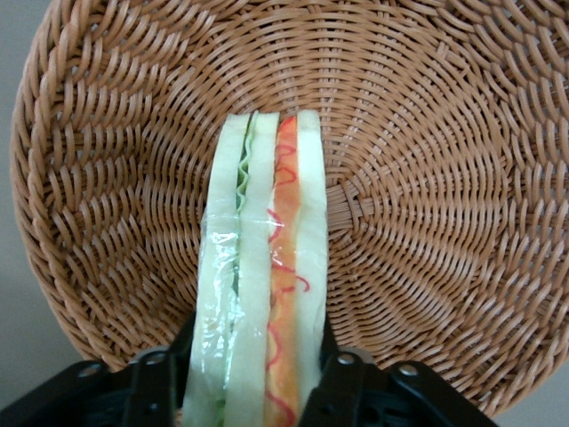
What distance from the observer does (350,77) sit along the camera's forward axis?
0.601 feet

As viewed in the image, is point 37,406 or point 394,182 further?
point 394,182

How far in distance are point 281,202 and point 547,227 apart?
15.1 cm

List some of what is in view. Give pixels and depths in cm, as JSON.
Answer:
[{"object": "sandwich", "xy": [262, 284], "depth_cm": 13.1}]

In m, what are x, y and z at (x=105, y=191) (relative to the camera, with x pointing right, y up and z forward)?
(-0.098, 0.014, 0.186)

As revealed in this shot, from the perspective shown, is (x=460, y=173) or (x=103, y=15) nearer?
(x=103, y=15)

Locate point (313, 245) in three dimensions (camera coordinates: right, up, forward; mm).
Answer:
(11, -11, 139)

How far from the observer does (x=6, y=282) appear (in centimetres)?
23.1

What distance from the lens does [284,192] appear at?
5.68 inches

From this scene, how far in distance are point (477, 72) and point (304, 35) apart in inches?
3.73

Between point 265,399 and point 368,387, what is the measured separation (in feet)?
0.12

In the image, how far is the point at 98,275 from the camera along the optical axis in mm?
185

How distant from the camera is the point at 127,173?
0.19 metres

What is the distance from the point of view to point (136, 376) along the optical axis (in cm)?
10.5

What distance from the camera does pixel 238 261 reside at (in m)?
0.13

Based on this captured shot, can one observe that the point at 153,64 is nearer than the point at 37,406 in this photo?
No

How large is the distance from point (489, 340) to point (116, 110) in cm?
24.1

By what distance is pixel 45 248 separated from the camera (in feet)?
0.53
